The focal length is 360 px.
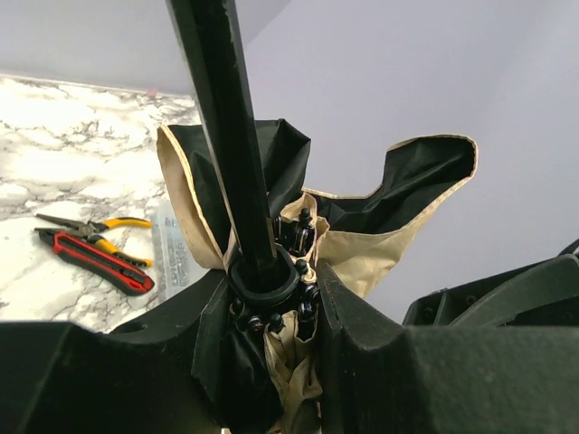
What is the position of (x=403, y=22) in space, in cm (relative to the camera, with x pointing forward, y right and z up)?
(67.1, 21.4, 38.1)

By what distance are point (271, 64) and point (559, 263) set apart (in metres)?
0.752

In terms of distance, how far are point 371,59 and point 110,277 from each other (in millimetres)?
623

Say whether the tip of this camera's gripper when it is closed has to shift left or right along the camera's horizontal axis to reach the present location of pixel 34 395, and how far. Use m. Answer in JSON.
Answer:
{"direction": "left", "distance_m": 0.016}

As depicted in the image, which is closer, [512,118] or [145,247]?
[145,247]

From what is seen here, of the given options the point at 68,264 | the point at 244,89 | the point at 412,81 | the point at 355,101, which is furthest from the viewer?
the point at 355,101

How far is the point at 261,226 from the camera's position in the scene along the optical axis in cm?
9.5

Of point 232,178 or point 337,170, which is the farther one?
point 337,170

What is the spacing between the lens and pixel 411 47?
0.674 meters

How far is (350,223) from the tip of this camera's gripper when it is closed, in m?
0.036

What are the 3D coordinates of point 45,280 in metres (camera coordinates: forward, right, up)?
(0.431, -0.303, -0.073)

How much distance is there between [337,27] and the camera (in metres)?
0.732

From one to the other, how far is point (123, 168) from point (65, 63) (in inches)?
7.59

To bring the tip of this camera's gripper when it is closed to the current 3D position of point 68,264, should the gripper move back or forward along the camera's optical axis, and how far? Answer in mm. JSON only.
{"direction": "forward", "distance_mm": 312}

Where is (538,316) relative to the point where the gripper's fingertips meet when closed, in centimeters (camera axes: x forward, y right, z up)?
(5.3, 14.9, -3.6)

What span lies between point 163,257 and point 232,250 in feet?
1.609

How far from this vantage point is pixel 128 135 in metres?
0.655

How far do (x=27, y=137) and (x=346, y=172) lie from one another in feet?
1.899

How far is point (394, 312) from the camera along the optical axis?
2.619 feet

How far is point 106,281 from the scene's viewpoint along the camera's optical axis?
1.602ft

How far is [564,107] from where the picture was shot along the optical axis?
1.890 ft

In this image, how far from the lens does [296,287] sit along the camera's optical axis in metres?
0.110

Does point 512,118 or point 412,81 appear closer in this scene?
point 512,118

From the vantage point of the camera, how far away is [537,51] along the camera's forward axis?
578 millimetres

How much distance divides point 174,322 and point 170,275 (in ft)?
1.680

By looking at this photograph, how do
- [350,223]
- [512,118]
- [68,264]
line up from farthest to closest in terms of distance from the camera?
[512,118] > [68,264] > [350,223]

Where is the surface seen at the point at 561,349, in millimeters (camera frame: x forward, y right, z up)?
(34, 26, -12)
